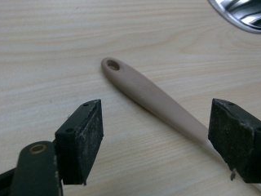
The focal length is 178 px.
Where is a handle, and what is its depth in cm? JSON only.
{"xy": [149, 91], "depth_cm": 16.7}
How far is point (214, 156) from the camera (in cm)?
17.7
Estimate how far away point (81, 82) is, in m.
0.162
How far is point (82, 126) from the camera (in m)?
0.074
